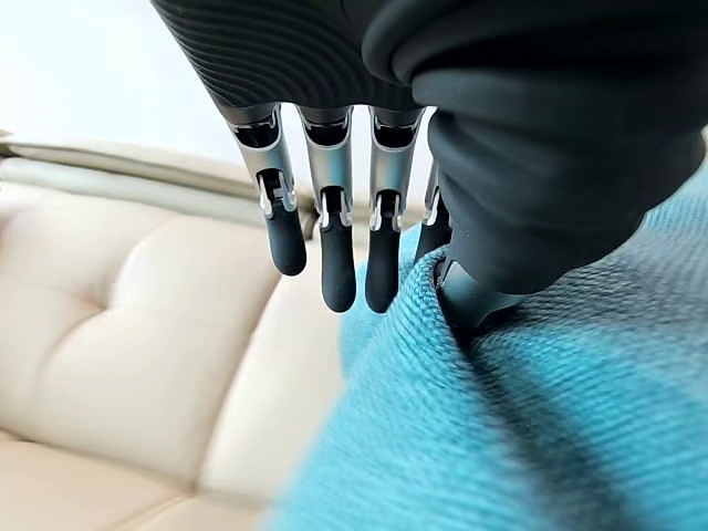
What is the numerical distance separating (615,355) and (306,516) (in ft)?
0.290

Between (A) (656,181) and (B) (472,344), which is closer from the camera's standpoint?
(A) (656,181)

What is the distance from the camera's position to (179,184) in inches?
22.86

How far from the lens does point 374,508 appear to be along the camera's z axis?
0.296ft

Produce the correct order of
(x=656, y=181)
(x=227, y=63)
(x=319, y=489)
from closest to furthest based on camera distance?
(x=656, y=181)
(x=227, y=63)
(x=319, y=489)

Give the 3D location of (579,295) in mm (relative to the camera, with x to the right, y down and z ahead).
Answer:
(60, 3, 96)

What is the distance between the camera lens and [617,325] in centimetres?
9.0

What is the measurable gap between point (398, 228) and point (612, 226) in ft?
0.348

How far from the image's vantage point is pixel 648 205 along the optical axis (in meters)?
0.060

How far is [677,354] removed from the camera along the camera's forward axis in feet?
0.261

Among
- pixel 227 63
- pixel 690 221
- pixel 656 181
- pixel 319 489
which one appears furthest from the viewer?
pixel 690 221

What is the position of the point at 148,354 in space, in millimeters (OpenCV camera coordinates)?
(-251, 81, 409)

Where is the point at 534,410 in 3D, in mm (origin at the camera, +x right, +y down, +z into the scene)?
(40, 29, 81)

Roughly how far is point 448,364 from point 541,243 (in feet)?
0.128

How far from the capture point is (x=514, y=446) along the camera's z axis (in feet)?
0.255

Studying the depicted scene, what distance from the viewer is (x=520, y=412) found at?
0.083 metres

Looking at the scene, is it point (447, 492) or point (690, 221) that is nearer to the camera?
point (447, 492)

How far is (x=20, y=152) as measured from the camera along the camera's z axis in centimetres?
63.6

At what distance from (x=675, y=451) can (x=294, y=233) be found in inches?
5.70

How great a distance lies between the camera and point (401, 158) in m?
0.137

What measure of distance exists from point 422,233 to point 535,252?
0.292ft

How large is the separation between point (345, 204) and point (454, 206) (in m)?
0.093

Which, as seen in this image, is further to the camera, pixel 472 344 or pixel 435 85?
pixel 472 344
